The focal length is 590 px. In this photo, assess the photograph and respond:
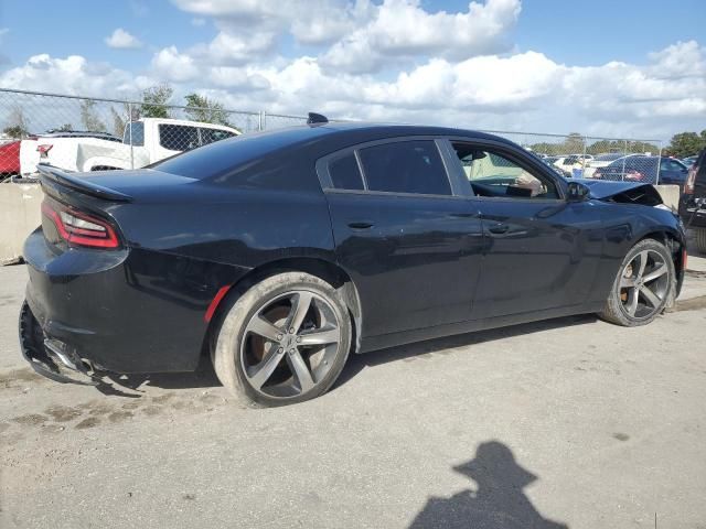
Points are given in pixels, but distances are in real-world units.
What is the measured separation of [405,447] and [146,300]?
141 centimetres

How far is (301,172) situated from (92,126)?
288 inches

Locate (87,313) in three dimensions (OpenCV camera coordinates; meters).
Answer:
(-1.21, 0.22, 2.66)

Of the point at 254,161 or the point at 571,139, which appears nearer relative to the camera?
the point at 254,161

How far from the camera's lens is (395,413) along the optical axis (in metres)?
3.19

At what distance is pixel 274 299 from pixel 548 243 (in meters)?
2.04

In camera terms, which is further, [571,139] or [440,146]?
[571,139]

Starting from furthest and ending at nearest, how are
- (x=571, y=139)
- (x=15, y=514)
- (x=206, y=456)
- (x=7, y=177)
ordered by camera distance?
(x=571, y=139) → (x=7, y=177) → (x=206, y=456) → (x=15, y=514)

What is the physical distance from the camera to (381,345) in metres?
3.51

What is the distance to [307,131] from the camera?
3561 mm

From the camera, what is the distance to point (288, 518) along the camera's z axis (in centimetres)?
228

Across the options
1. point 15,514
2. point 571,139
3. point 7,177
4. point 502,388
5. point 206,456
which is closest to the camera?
point 15,514

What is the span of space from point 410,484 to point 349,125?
2.24m

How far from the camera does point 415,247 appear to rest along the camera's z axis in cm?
340

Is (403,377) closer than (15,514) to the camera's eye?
No

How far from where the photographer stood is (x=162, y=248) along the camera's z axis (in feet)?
8.82

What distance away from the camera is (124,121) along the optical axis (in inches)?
355

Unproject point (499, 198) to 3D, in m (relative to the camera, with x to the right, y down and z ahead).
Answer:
(0.97, -0.43, 3.88)

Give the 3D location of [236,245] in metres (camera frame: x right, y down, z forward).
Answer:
(-0.57, -0.09, 2.86)

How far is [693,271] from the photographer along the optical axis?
7.25 metres

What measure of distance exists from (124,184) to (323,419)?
158 cm

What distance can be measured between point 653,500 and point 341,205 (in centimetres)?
201

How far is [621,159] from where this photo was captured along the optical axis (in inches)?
584
